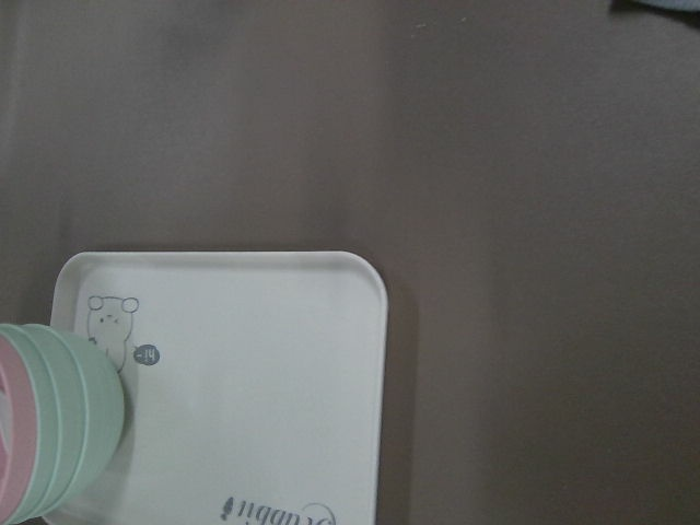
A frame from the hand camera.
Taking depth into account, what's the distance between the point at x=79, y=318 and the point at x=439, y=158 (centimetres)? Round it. 33 cm
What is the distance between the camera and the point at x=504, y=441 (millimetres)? 274 mm
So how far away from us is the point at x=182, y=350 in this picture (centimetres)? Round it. 38 cm
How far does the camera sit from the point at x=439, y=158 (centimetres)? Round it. 31 cm
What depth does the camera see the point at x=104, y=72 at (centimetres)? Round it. 46 cm
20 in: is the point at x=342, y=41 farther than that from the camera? No
